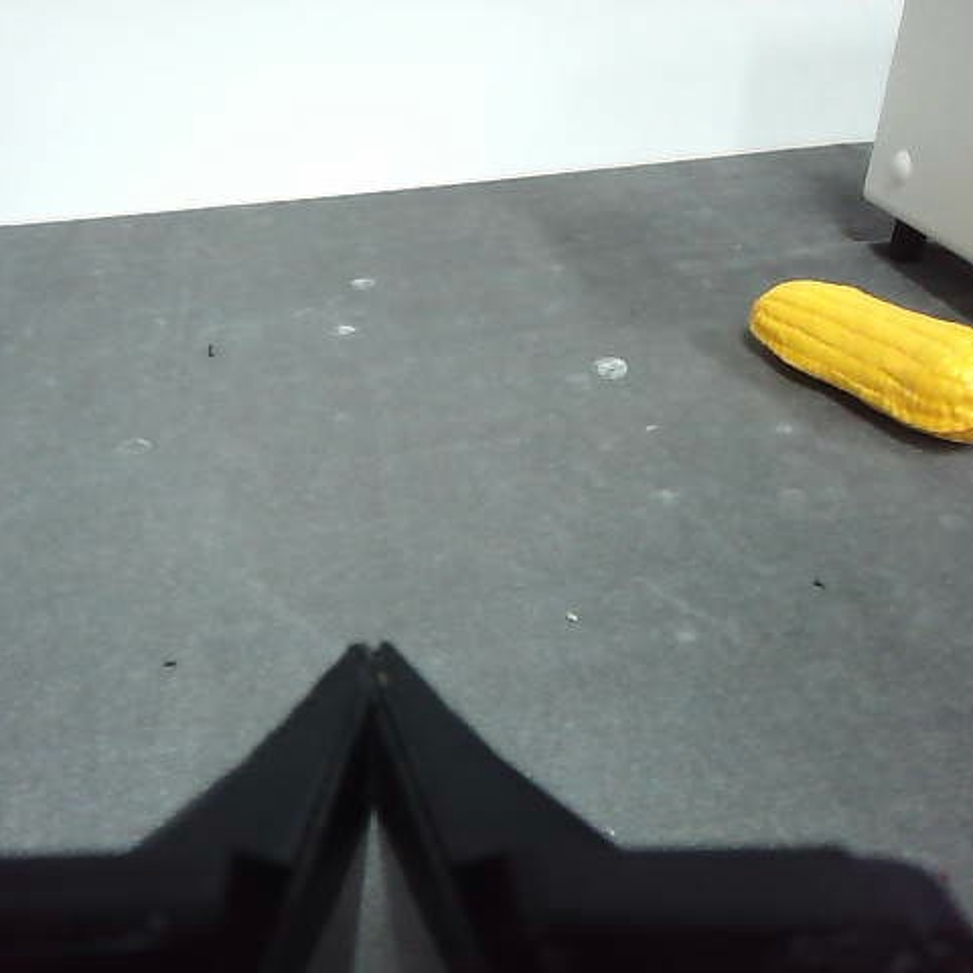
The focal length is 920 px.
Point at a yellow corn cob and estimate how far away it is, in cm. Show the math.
Location: (880, 359)
Endpoints: (864, 403), (897, 307)
Span in the image = √((897 − 864)² + (403 − 307)²) = 102 px
Actual span ≈ 4.3 cm
Depth = focal length × actual span ÷ span in the image = 920 × 4.3 ÷ 102 = 38.8 cm
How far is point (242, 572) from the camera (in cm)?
33.5
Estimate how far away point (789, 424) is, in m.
0.394
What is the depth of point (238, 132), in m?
0.702
